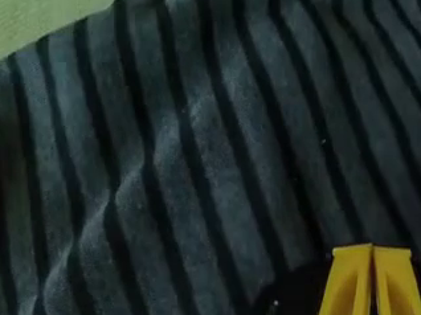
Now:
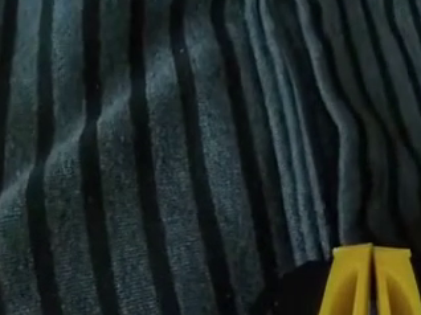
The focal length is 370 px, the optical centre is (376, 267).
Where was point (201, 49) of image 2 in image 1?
[200, 104]
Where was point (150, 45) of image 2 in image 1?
[155, 110]
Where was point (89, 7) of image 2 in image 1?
[88, 90]
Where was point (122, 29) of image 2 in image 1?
[123, 103]
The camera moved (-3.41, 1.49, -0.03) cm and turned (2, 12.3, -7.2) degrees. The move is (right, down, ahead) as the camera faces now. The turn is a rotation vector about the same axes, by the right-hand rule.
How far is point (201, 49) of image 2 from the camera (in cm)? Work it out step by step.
Match in image 1: (200, 104)
Lens distortion: too large to triangulate
Depth by eye ≈ 16.3 cm
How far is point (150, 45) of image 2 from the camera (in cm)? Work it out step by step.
Match in image 1: (155, 110)
Lens distortion: too large to triangulate
Depth by eye ≈ 15.1 cm
